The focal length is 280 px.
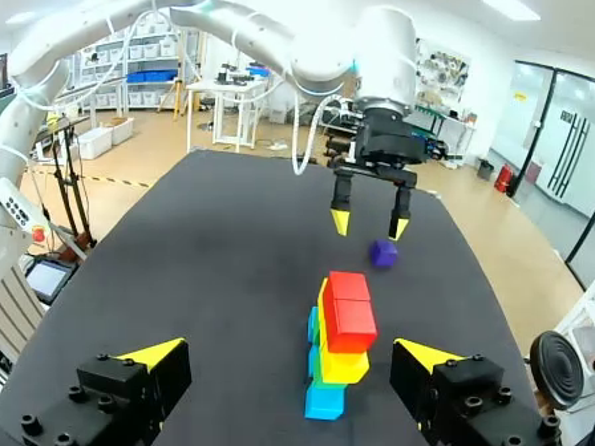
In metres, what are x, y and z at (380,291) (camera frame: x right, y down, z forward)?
(0.117, 0.095, 0.377)

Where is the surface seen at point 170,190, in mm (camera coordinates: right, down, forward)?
(-250, -68, 515)

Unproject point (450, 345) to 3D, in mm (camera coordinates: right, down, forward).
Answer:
(203, 159, 305)

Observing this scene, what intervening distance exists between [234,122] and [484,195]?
10.850 feet

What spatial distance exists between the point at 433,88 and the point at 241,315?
4422 millimetres

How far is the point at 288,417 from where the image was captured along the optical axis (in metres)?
0.216

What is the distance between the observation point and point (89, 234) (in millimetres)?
1328

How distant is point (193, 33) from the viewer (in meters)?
3.239

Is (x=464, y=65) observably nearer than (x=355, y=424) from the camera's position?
No

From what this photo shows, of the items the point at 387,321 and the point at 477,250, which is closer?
the point at 387,321

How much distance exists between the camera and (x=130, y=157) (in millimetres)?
2346

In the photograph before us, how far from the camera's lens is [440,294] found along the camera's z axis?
387mm

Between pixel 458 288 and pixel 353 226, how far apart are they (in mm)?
219

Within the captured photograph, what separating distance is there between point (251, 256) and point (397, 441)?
0.305 meters

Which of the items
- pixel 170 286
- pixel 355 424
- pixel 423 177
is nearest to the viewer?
pixel 355 424

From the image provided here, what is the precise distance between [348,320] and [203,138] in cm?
308.1

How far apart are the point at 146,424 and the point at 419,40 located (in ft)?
14.860

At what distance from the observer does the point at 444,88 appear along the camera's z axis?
137.84 inches

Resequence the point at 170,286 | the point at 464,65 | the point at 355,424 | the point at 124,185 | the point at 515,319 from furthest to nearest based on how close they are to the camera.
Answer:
the point at 464,65 > the point at 124,185 > the point at 515,319 > the point at 170,286 > the point at 355,424

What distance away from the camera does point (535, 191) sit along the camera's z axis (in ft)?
10.120

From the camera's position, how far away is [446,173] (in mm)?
3385

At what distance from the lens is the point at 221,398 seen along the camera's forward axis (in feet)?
0.726

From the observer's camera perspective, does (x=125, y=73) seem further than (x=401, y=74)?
Yes
